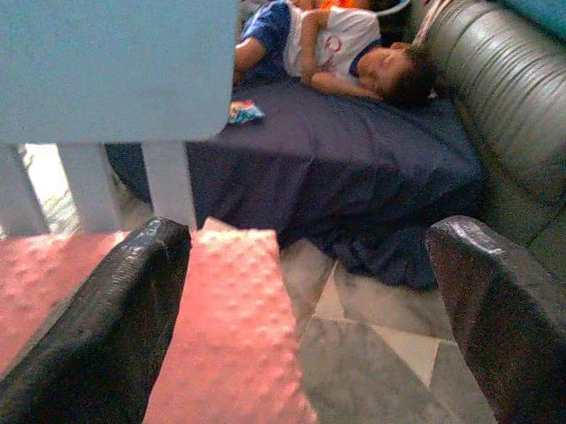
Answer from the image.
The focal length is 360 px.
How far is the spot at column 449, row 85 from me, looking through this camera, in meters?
~0.928 m.
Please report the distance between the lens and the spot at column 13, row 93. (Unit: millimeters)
~341 mm.
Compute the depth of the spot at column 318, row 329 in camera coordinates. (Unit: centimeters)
~74.1 cm.
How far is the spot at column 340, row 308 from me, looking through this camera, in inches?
~30.4 in.
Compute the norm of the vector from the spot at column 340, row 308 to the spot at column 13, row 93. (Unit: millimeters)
~665 mm.
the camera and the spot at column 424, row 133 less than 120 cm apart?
Yep.
